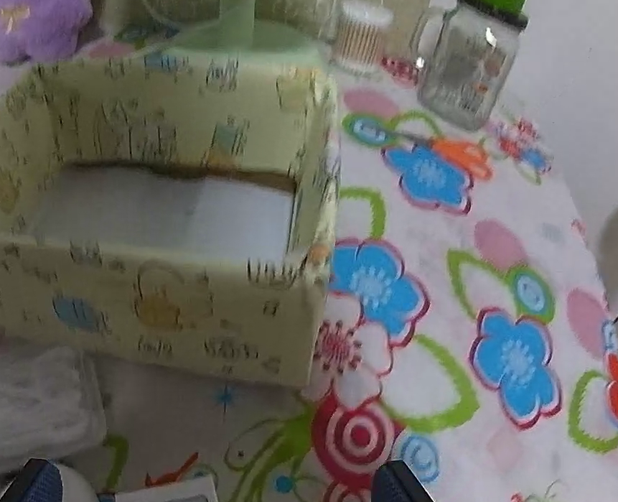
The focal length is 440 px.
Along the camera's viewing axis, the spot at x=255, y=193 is 305 millimetres out.
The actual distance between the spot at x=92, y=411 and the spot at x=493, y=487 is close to 225 millimetres.
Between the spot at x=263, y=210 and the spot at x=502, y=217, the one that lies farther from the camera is the spot at x=502, y=217.
